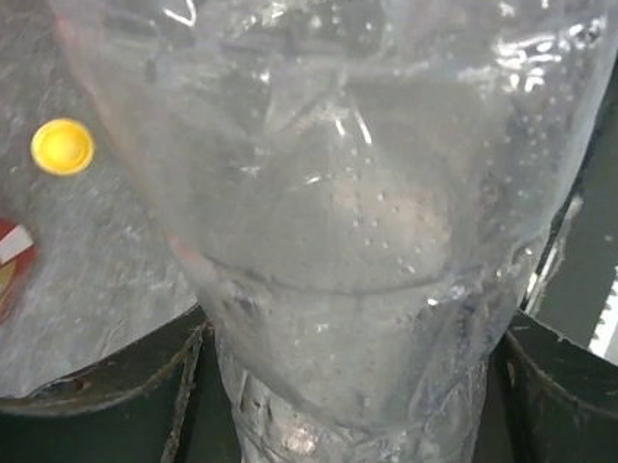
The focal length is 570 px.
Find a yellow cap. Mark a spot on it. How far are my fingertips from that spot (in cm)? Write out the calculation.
Where the fingertips would meet: pixel (354, 279), depth ≈ 14.9 cm
Yellow cap: pixel (63, 143), depth ≈ 32.0 cm
Ahead = object depth - fingertip depth = 32.0 - 14.9 = 17.1 cm
Right of the fingertips ≈ -16.6 cm
Down from the fingertips ≈ -5.3 cm
Distance = √(ahead² + right² + down²) = √(17.1² + (-16.6)² + (-5.3)²) = 24.4 cm
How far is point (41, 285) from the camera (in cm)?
31.6
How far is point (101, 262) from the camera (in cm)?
32.5
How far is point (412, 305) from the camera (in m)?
0.063
